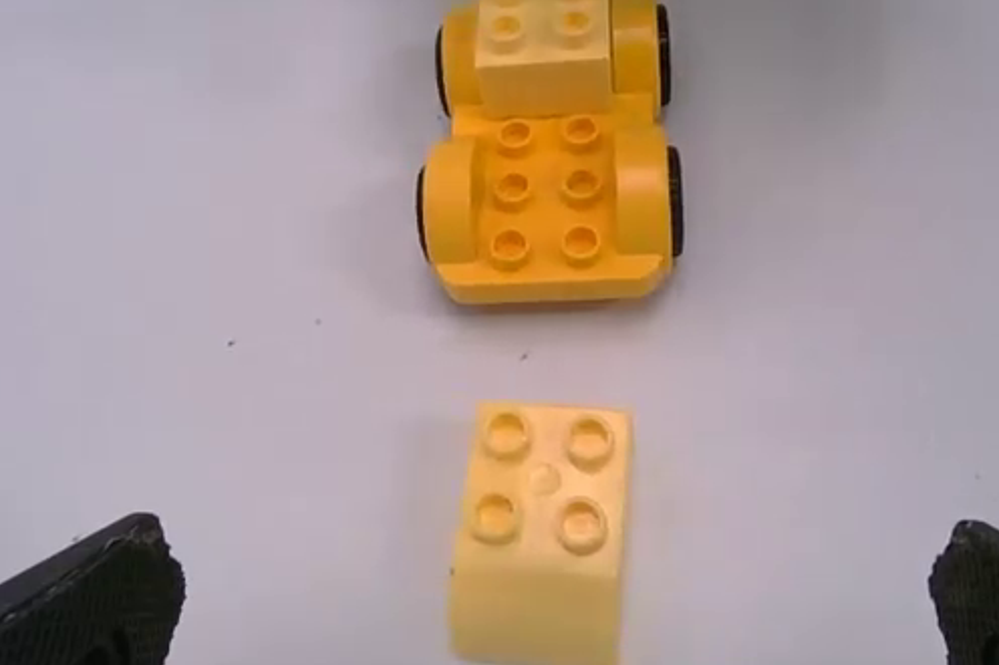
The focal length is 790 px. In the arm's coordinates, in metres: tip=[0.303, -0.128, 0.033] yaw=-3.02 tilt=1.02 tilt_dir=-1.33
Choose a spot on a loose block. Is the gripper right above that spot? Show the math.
Loose block: at (540, 583)
Going straight down, the gripper lands at: (612, 630)
Gap right in the image: about -0.012 m
Gap up in the image: about 0.008 m
Image right, in the arm's axes = (cos(yaw), sin(yaw)) = (cos(-3.02), sin(-3.02)) = (-0.993, -0.121)
Image up, in the arm's axes = (-sin(yaw), cos(yaw)) = (0.121, -0.993)
Move = gap right * image right + gap up * image up = -0.012 * (-0.993, -0.121) + 0.008 * (0.121, -0.993) = (0.013, -0.006) m
New position = tip + move = (0.303, -0.128) + (0.013, -0.006) = (0.316, -0.134) m
Length of the move = sqrt(0.013^2 + (-0.006)^2) = 0.014 m
Lined up (within 0.02 m)? 0.014 < 0.02, so yes
